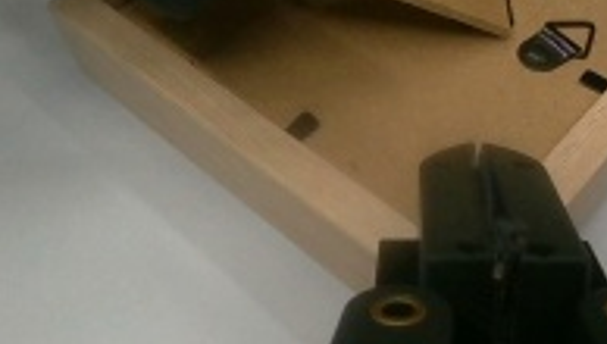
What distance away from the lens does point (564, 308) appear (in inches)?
2.69

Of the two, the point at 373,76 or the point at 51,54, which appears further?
the point at 51,54

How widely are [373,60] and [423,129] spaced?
0.021m

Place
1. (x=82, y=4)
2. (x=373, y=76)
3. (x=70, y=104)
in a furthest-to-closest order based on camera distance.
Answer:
(x=70, y=104)
(x=82, y=4)
(x=373, y=76)

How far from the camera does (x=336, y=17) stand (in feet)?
0.493

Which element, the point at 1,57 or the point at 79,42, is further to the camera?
the point at 1,57

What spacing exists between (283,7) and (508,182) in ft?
0.287

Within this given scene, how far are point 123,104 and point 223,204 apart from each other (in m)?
0.042

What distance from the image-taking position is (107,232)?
16.0 cm

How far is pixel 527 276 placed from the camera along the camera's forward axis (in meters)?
0.067

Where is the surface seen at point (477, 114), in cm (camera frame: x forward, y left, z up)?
(13.0, -3.4, 1.1)

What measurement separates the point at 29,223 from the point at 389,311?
0.118 metres

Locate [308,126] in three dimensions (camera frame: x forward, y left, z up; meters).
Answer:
(0.134, -0.001, 0.009)

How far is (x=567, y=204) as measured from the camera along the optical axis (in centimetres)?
10.4

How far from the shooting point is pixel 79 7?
161 millimetres

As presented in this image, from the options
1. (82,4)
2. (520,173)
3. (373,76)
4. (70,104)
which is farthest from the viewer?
(70,104)

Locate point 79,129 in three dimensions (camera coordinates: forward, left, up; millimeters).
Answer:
(180, 55, 11)

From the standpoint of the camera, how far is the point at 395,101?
0.134 m

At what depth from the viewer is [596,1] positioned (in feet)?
0.475

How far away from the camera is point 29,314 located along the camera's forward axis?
15.0 cm

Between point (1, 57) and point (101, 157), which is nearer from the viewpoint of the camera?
point (101, 157)

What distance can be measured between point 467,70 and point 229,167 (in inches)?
2.08

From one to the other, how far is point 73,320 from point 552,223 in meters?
0.108
